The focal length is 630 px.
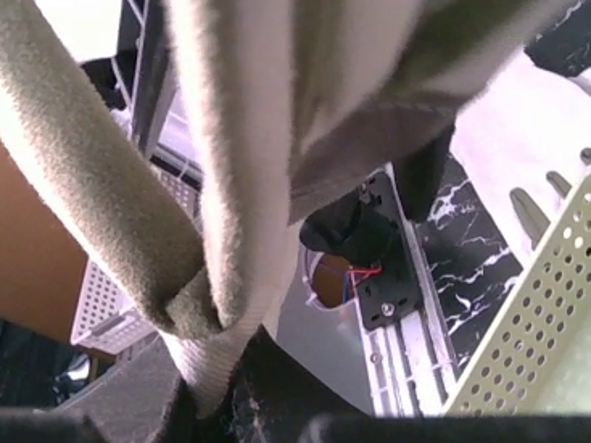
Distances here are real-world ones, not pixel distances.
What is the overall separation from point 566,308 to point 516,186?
0.153 meters

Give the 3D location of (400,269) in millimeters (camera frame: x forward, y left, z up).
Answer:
(678, -108, -50)

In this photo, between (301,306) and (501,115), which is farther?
(301,306)

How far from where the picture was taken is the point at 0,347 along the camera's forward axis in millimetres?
2865

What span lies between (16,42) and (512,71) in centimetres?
68.1

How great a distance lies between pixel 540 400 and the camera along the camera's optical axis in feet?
1.664

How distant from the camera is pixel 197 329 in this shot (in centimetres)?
8.3

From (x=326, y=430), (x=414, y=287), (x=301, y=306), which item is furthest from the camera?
(x=301, y=306)

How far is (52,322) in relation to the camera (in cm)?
152.1

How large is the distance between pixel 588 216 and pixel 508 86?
0.771 ft

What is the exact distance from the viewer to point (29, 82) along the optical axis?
0.225 ft

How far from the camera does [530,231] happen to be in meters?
0.582

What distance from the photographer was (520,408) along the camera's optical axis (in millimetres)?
502

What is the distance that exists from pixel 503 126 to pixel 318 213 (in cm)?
21.3

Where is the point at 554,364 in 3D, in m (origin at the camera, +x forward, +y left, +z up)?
(0.509, -0.199, -0.111)

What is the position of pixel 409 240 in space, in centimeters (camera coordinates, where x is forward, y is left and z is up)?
(69.8, -12.1, -2.1)

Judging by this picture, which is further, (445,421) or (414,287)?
(414,287)

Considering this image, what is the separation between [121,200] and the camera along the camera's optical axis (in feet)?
0.247

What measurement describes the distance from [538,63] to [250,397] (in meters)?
0.684

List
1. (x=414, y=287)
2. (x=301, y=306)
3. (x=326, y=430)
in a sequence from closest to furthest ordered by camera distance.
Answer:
(x=326, y=430) → (x=414, y=287) → (x=301, y=306)

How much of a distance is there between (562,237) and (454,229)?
0.181 m

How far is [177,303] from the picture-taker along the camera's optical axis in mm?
82

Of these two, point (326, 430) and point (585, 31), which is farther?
point (585, 31)
